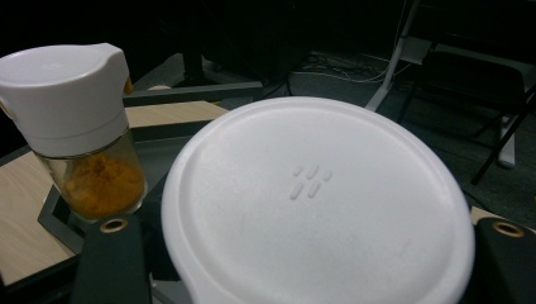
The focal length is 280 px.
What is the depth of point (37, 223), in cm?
34.6
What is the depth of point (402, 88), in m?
2.30
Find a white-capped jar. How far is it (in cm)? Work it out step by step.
Location: (316, 203)
Endpoints: (162, 200), (464, 200)
Apparent span = 464 − 162 = 302 px
True span ≈ 7.7 cm
Distance from the camera = focal length × true span / apparent span = 280 × 7.7 / 302 = 7.1 cm
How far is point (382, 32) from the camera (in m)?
2.40
